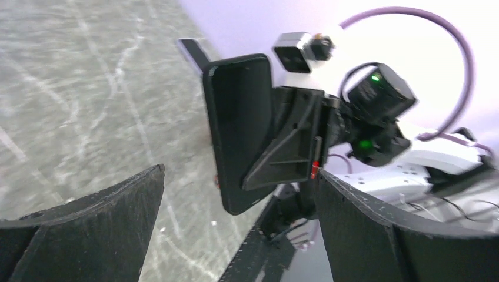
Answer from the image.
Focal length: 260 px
How far is the fingertip position from the marble seen at <103, 116>, in millimeters? Use a full sentence.
Answer:
The distance from the fingertips to the marble seen at <103, 116> is 395 millimeters.
Compute the distance along the gripper's forward axis from the finger tips to the phone seen at <236, 76>. In millimeters, please. Use a full sentence.
Answer:
Moving straight along its axis, the tool tip reaches the level of the phone seen at <236, 76> after 95 millimeters.
